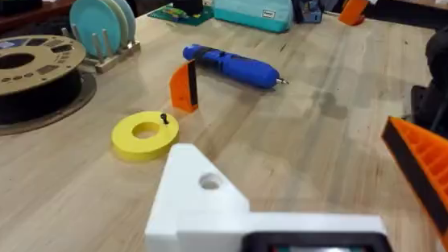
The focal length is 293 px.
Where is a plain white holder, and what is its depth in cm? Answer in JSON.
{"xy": [194, 196], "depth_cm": 12.0}
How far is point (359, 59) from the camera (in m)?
0.652
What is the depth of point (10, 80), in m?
0.402
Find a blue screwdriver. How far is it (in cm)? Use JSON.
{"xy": [234, 65], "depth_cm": 52.9}
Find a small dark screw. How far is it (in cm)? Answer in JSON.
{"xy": [163, 117], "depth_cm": 41.3}
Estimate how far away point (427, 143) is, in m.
0.171
